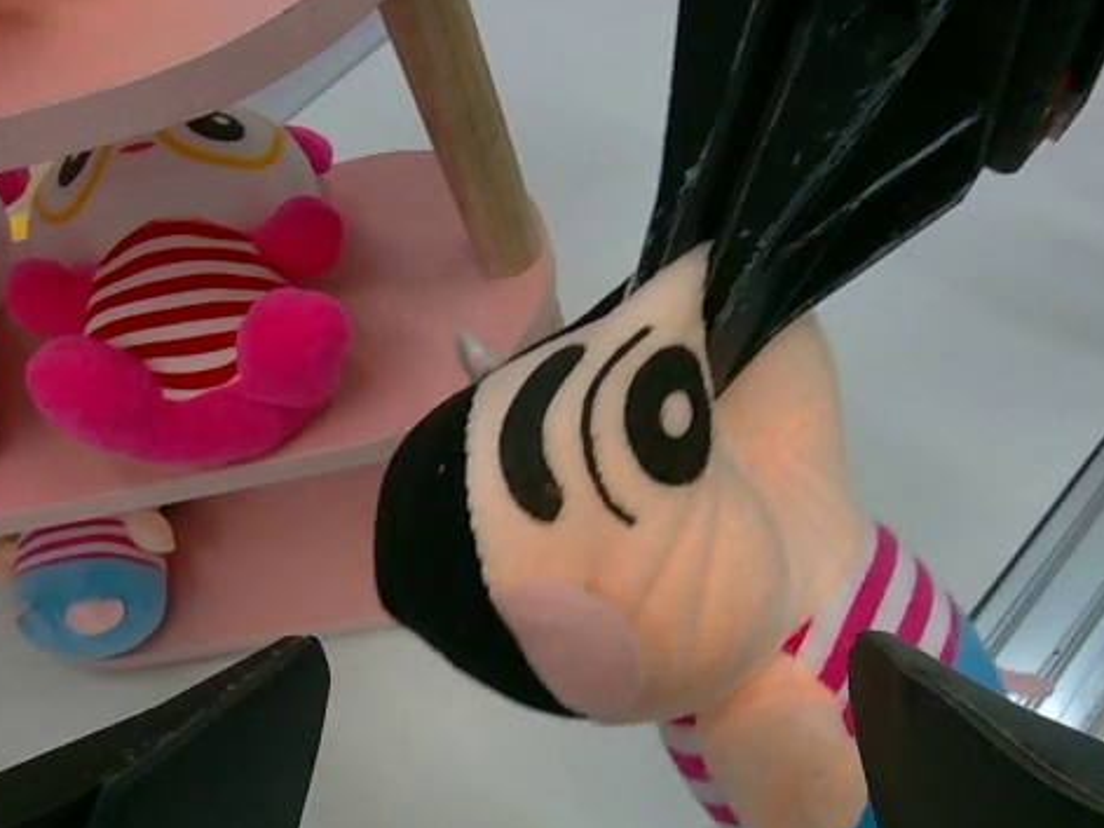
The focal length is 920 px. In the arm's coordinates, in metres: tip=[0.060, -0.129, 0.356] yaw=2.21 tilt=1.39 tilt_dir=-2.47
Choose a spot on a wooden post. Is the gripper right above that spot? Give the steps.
Wooden post: pixel (437, 87)
Spot straight below the gripper: (583, 659)
Error right in the picture ≈ -0.064 m
Error up in the picture ≈ 0.244 m
Picture right, in the arm's axes = (cos(yaw), sin(yaw)) = (cos(2.21), sin(2.21)) = (-0.597, 0.803)
Picture up, in the arm's axes = (-sin(yaw), cos(yaw)) = (-0.803, -0.597)
Move = error right · picture right + error up · picture up = -0.064 · (-0.597, 0.803) + 0.244 · (-0.803, -0.597) = (-0.158, -0.197) m
New position = tip + move = (0.060, -0.129) + (-0.158, -0.197) = (-0.098, -0.326) m
Distance to move = √((-0.158)² + (-0.197)²) = 0.253 m
Lined up (within 0.02 m)? 0.253 ≥ 0.02, so no
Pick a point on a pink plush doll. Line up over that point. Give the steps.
Pink plush doll: pixel (176, 245)
Spot straight below the gripper: (583, 659)
Error right in the picture ≈ -0.176 m
Error up in the picture ≈ 0.214 m
Picture right, in the arm's axes = (cos(yaw), sin(yaw)) = (cos(2.21), sin(2.21)) = (-0.597, 0.803)
Picture up, in the arm's axes = (-sin(yaw), cos(yaw)) = (-0.803, -0.597)
Move = error right · picture right + error up · picture up = -0.176 · (-0.597, 0.803) + 0.214 · (-0.803, -0.597) = (-0.067, -0.269) m
New position = tip + move = (0.060, -0.129) + (-0.067, -0.269) = (-0.007, -0.398) m
Distance to move = √((-0.067)² + (-0.269)²) = 0.277 m
Lined up before moving (within 0.02 m)? 0.277 ≥ 0.02, so no
